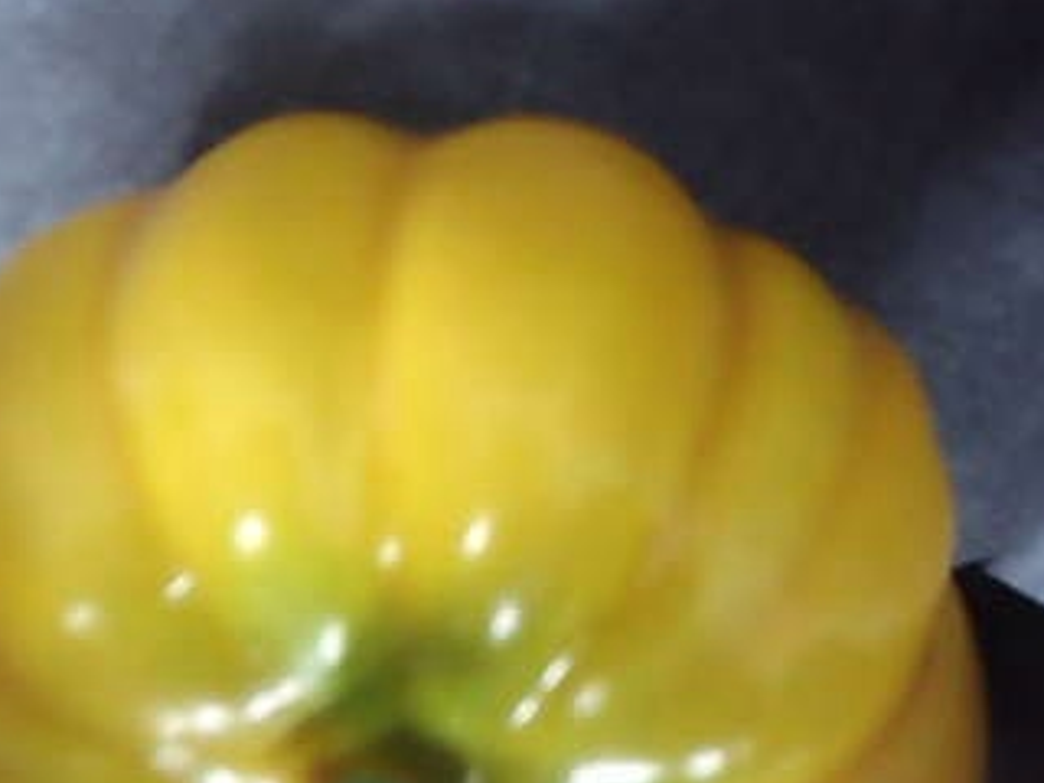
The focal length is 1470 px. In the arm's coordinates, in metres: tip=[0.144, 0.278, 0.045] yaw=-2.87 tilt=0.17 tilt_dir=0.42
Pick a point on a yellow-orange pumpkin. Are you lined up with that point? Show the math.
Yellow-orange pumpkin: pixel (432, 474)
Spot straight below the gripper: (403, 622)
Error right in the image ≈ 0.005 m
Error up in the image ≈ 0.030 m
Image right, in the arm's axes = (cos(yaw), sin(yaw)) = (cos(-2.87), sin(-2.87)) = (-0.963, -0.268)
Image up, in the arm's axes = (-sin(yaw), cos(yaw)) = (0.268, -0.963)
Move = error right * image right + error up * image up = 0.005 * (-0.963, -0.268) + 0.030 * (0.268, -0.963) = (0.003, -0.030) m
New position = tip + move = (0.144, 0.278) + (0.003, -0.030) = (0.147, 0.248) m
Distance to move = sqrt(0.003^2 + (-0.030)^2) = 0.030 m
Lined up (within 0.02 m)? 0.030 >= 0.02, so no
